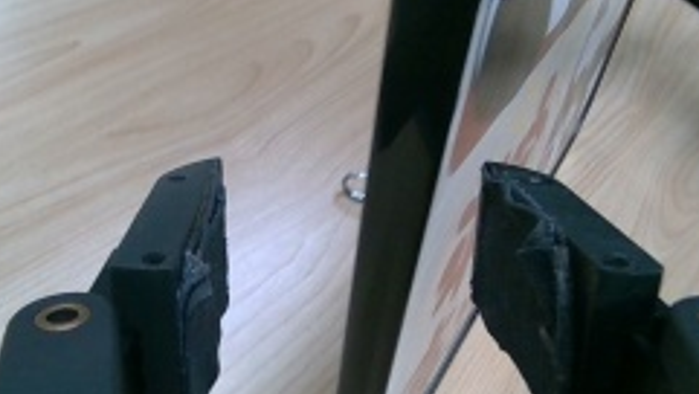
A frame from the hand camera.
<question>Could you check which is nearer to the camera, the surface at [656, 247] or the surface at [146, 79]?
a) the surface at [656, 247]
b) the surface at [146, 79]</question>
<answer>b</answer>
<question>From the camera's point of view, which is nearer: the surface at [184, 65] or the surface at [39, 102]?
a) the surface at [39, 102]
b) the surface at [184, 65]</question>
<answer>a</answer>
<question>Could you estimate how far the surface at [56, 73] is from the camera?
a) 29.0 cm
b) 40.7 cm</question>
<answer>a</answer>
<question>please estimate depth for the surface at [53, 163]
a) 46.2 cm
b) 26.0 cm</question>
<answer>b</answer>
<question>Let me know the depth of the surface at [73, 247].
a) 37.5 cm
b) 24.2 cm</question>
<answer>b</answer>
